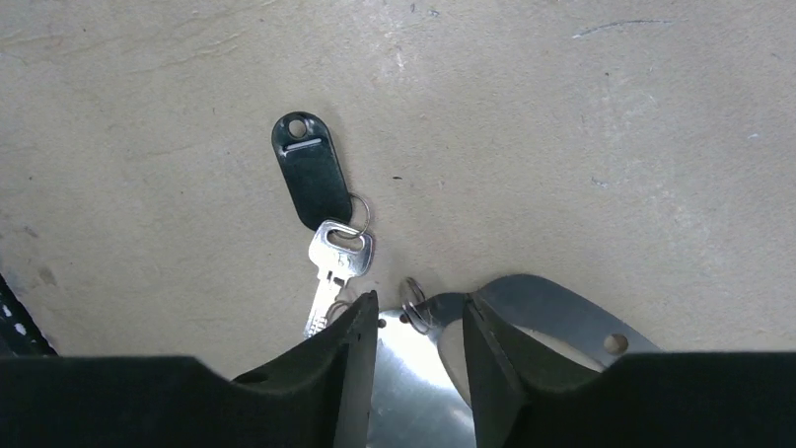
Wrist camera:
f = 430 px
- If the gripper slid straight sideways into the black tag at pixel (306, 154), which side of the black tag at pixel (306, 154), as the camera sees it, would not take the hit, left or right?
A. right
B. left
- B.
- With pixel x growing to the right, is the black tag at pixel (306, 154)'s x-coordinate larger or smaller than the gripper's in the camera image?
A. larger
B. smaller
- B.
